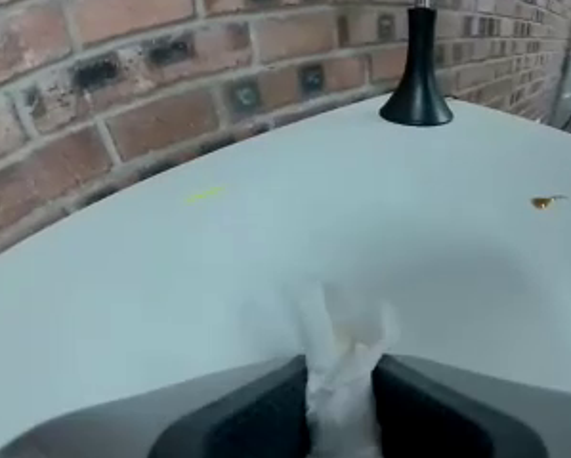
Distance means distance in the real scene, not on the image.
**Question:** Tell me the distance between point column 256, row 166 and point column 474, row 52. Roughly is fine. Reply in plain English.
**Answer:** Straight-line distance, point column 256, row 166 to point column 474, row 52: 0.63 meters.

**Question:** Could you figure out which of point column 512, row 340 and point column 256, row 166 is farther away? Use a full sentence.
**Answer:** In terms of distance to the camera, between point column 512, row 340 and point column 256, row 166 the larger belongs to point column 256, row 166.

**Question:** need distance point column 432, row 52 to point column 295, row 197
Roughly is fine. Use a full sentence.
**Answer:** The segment joining point column 432, row 52 and point column 295, row 197 has a length of 0.25 meters.

**Question:** Guess how far point column 295, row 197 is from the lens. Roughly is fine. Use a full sentence.
**Answer:** From the viewpoint of this photo, point column 295, row 197 is 0.23 meters away.

**Question:** What's the distance to point column 174, row 142 from the camera position? Roughly is fine. Use a full sentence.
**Answer:** The distance from the camera to point column 174, row 142 is 0.30 meters.

**Question:** please estimate depth for point column 432, row 52
Roughly is fine. Use a full sentence.
**Answer:** The distance between the camera and point column 432, row 52 comes out to 0.28 meters.

**Question:** How much more distant than point column 486, row 201 is point column 474, row 52? Roughly is fine. Use a full sentence.
**Answer:** Taking point column 486, row 201 as the reference, point column 474, row 52 is farther away by 0.33 meters.

